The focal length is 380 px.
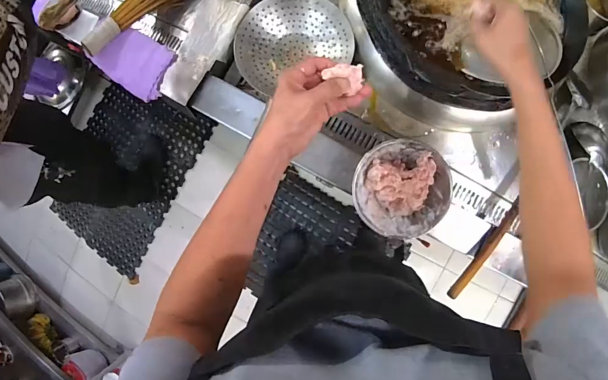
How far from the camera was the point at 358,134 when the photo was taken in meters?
0.76

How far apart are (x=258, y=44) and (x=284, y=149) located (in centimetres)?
38.7

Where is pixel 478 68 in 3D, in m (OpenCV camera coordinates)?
(0.291, -0.198, 0.556)

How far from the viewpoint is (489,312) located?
1333mm

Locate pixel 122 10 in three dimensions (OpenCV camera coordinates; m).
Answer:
(-0.405, -0.380, 0.686)

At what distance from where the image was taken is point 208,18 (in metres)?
0.71

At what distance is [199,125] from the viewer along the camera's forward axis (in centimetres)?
146.1

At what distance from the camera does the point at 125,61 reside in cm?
70.4

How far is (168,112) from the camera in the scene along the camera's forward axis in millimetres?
1431

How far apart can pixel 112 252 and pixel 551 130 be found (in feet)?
5.23

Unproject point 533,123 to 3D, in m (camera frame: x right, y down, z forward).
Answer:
(0.268, -0.073, 0.376)

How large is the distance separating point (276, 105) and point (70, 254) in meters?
1.50

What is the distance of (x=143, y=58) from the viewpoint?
0.70 metres

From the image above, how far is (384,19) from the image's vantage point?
24.09 inches

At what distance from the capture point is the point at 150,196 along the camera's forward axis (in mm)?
1428
